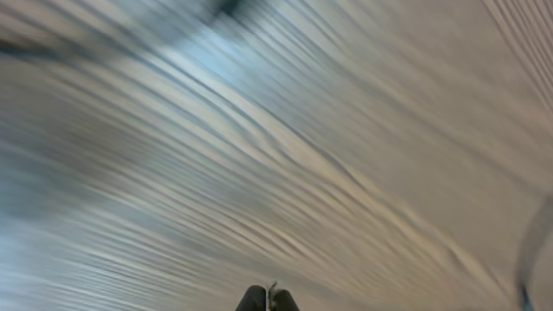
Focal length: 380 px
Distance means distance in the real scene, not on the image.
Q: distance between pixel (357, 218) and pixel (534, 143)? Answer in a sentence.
I get 16.8 cm.
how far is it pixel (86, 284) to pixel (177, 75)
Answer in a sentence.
They're about 10.8 cm apart.
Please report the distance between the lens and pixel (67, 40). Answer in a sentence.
The depth is 14.2 cm.
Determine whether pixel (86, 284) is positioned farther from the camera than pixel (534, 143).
No.
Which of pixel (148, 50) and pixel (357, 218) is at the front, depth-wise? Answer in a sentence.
Pixel (148, 50) is nearer the lens.
